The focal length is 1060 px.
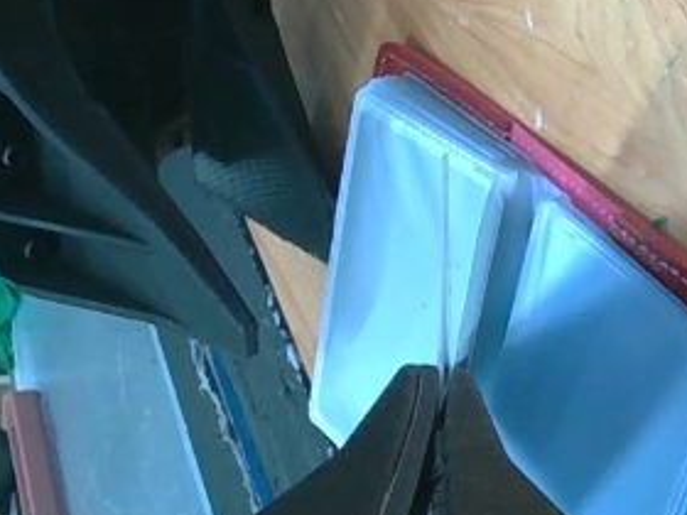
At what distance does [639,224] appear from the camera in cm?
18.9

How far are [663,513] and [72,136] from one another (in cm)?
16.8

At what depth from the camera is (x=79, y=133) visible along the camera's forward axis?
268mm

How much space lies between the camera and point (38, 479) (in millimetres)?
830

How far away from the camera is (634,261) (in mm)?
185

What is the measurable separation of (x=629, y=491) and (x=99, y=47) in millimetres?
194

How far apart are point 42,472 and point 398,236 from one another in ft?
2.144

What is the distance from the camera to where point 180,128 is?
342 millimetres

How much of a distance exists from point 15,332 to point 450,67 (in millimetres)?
823

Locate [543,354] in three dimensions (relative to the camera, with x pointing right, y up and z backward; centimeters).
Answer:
(4.0, -1.9, -20.6)

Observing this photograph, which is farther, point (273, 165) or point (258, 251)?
point (258, 251)

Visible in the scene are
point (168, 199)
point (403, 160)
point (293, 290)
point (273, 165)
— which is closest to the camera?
point (403, 160)

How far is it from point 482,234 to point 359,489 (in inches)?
4.90

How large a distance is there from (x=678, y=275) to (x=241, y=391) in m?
0.256

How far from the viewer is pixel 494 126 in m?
0.233

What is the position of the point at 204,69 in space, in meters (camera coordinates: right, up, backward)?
(-0.039, 0.055, -0.317)

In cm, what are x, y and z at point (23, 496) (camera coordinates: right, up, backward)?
(-24.0, -18.2, -84.2)

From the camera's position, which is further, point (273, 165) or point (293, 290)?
point (293, 290)

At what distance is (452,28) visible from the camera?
0.820 ft

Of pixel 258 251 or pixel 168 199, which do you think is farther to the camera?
pixel 258 251

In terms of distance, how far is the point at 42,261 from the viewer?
11.93 inches

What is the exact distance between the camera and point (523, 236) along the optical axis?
8.26 inches

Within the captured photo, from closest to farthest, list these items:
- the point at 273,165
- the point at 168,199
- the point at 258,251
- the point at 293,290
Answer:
the point at 168,199 → the point at 273,165 → the point at 293,290 → the point at 258,251
